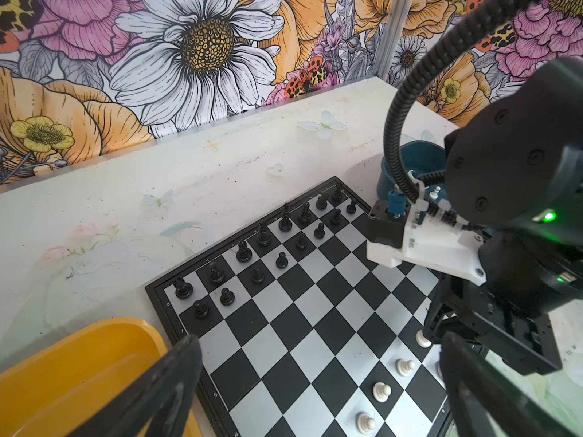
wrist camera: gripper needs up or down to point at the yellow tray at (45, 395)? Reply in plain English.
Looks like down.
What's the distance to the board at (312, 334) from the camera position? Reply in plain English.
I'd estimate 28.4 centimeters.
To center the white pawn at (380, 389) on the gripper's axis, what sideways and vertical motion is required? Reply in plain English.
About 6.2 centimeters to the right and 18.0 centimeters down.
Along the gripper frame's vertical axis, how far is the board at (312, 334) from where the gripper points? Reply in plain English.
For the arm to point straight at the board at (312, 334), its up/down shift in the gripper frame is 16.0 centimeters down.
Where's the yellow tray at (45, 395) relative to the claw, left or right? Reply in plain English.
Left!
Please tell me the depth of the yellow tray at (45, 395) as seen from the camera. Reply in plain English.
Looks like 21.7 centimeters.
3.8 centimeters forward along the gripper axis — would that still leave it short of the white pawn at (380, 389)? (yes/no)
Yes
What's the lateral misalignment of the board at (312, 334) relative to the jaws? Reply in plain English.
Close to 0.8 centimeters to the left.
